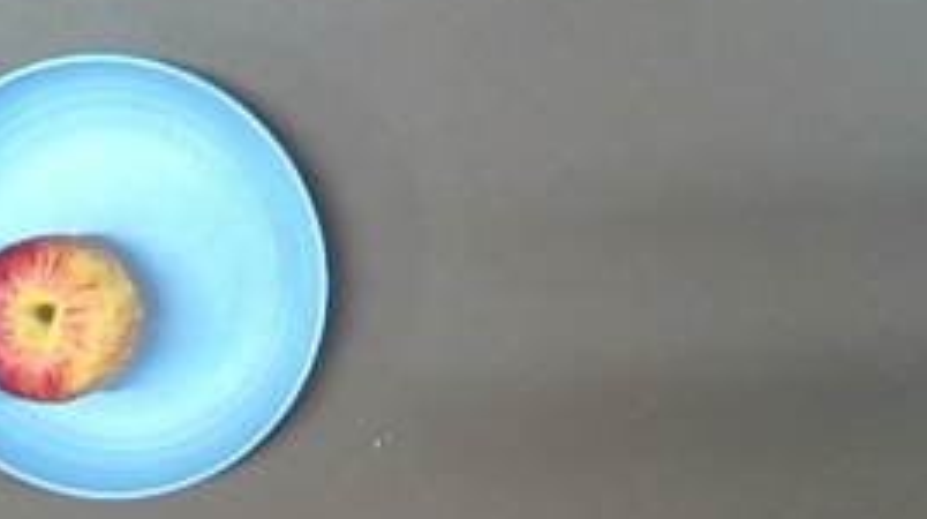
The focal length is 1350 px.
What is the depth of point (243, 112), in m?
0.586
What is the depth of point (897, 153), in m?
0.591
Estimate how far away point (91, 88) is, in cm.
59.6
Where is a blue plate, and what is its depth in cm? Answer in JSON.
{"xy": [129, 150], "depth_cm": 60.7}
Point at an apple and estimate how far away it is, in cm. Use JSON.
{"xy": [53, 313], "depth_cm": 56.4}
